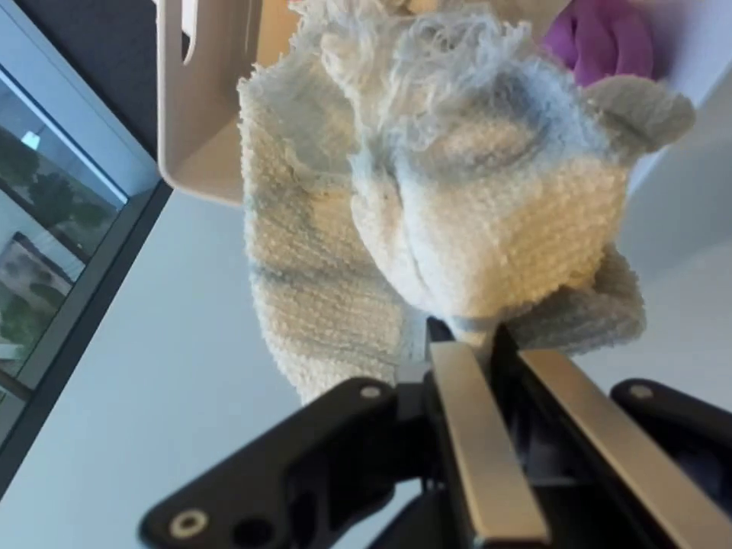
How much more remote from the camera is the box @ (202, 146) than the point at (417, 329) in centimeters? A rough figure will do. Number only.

34

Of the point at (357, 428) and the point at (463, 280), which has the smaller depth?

point at (357, 428)

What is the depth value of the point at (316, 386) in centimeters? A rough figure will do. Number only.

17

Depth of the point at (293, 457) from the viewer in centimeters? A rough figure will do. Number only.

10

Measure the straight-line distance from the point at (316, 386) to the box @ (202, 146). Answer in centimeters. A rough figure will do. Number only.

40

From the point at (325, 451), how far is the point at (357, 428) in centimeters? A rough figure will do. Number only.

1

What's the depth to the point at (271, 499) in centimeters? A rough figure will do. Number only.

9

